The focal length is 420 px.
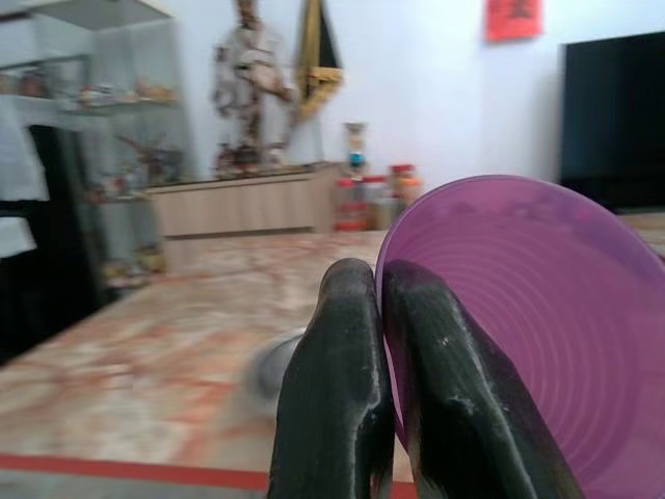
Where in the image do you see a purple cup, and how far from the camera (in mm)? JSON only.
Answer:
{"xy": [519, 321], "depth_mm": 136}

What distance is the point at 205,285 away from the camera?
32.71 inches

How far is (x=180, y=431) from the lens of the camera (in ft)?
1.252

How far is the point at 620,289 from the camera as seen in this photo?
11.4 cm

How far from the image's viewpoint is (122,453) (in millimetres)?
361

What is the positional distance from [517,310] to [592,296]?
0.073 ft

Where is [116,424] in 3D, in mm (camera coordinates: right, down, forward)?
(-205, 171, 401)

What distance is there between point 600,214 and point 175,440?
1.240 feet

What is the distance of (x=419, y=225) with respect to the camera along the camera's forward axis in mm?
117

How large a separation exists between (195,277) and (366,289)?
0.864 metres

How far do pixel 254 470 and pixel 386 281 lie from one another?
30.1 cm

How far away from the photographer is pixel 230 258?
1006 millimetres

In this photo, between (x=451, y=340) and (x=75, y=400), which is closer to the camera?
(x=451, y=340)

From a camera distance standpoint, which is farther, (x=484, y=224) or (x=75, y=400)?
(x=75, y=400)

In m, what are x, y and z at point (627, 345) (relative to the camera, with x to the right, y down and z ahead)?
(0.078, 0.027, 0.112)

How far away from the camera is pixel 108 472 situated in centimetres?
35.7

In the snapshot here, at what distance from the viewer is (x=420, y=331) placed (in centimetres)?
6.8

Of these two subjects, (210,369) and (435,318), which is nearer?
(435,318)
